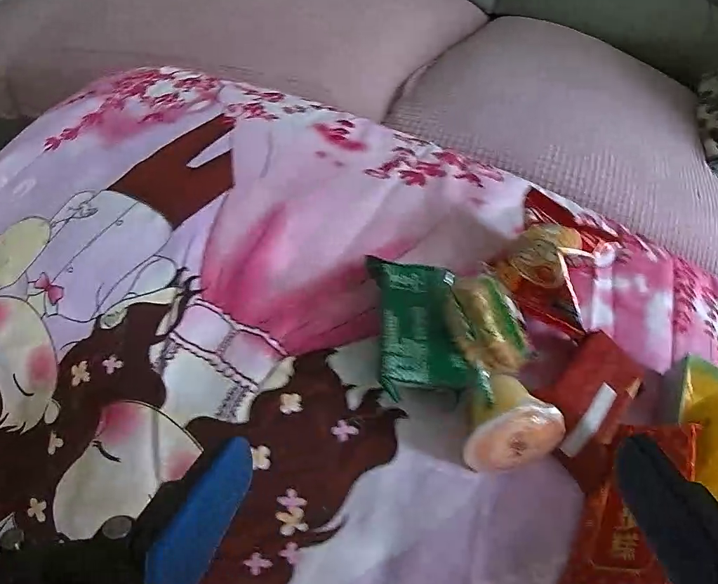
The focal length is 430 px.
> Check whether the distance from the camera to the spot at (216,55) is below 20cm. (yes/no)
no
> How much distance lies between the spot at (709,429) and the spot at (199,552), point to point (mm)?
245mm
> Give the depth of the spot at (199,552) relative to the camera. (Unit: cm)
7.6cm
